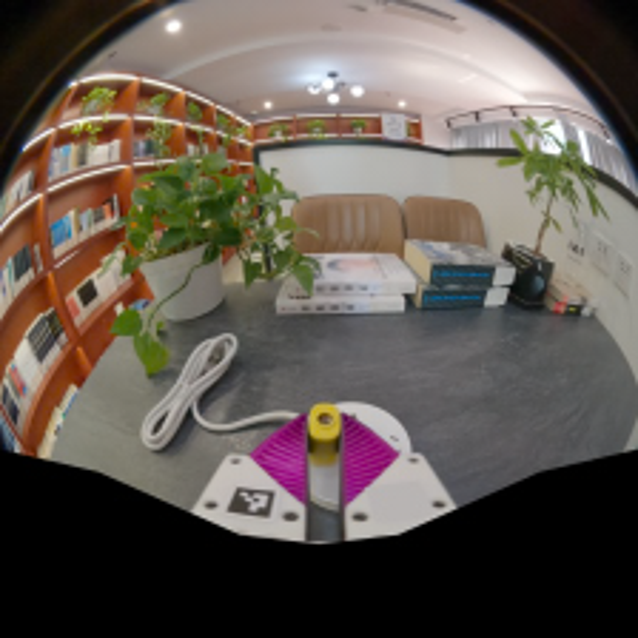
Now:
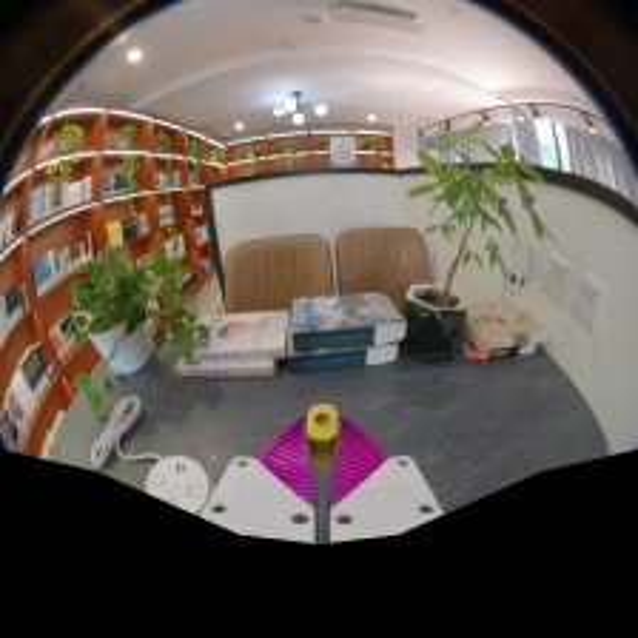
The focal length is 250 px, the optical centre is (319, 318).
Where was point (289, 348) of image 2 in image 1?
[423, 281]
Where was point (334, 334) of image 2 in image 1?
[465, 270]
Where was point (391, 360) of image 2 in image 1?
[502, 303]
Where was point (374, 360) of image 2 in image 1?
[490, 302]
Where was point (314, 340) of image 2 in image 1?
[448, 274]
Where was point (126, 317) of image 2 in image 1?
[208, 240]
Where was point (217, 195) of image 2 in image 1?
[266, 157]
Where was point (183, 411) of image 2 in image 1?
[302, 352]
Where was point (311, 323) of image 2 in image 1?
[443, 257]
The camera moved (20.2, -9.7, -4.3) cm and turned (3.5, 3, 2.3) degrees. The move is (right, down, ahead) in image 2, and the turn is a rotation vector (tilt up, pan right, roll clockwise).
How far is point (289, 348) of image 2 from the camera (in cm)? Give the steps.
Same point in image 1: (423, 281)
Lens distortion: too large to triangulate
Depth by eye ≈ 44.5 cm
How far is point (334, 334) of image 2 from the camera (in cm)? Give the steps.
Same point in image 1: (465, 270)
Lens distortion: too large to triangulate
Depth by eye ≈ 42.7 cm
